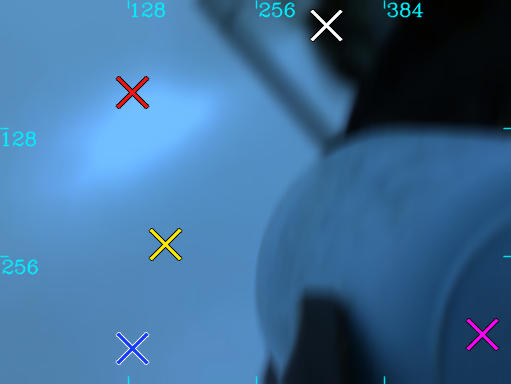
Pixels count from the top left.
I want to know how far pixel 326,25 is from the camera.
About 101.7 centimeters
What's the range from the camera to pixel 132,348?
About 57.2 centimeters
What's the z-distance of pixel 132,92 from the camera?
About 68.7 centimeters
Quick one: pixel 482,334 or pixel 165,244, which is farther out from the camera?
Pixel 165,244
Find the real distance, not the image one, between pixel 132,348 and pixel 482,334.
About 50.4 centimeters
